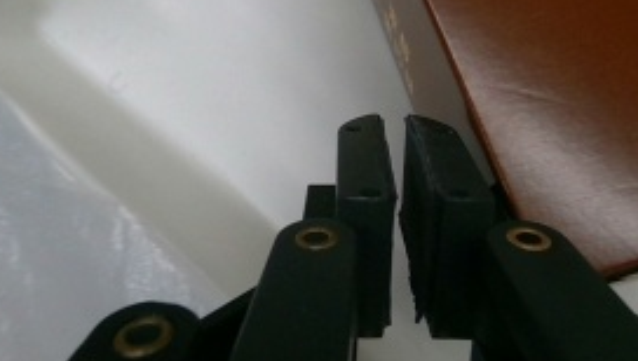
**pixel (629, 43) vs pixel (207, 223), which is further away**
pixel (207, 223)

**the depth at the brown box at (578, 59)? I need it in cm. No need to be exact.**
8

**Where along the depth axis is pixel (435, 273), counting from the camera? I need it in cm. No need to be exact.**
8

